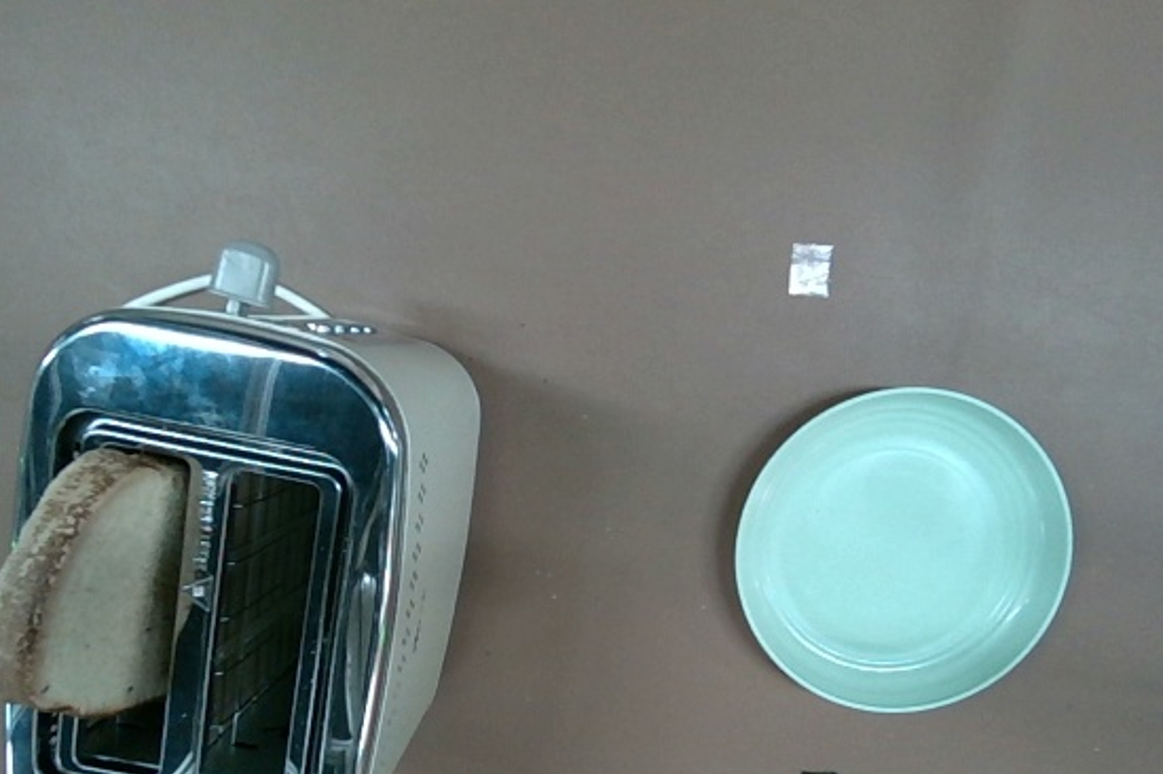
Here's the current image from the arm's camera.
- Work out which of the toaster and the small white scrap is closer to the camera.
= toaster
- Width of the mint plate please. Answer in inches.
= 8
